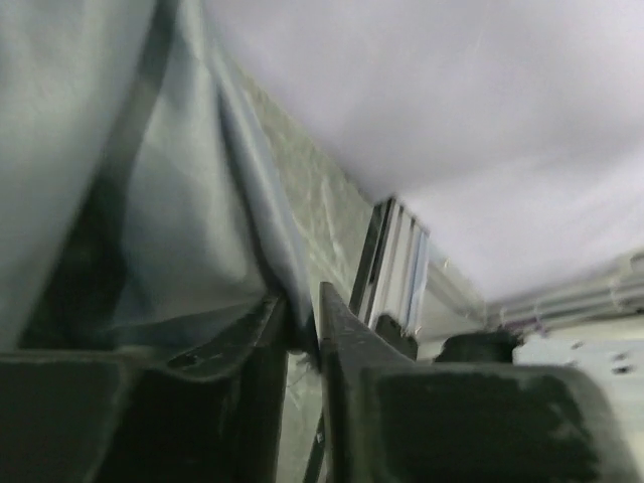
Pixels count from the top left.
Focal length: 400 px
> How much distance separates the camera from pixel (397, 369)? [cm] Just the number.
3.4
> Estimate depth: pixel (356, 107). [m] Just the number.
0.493
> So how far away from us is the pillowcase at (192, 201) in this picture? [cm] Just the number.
13.7
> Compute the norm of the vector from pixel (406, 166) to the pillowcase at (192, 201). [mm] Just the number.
443
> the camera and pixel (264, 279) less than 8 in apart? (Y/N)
Y
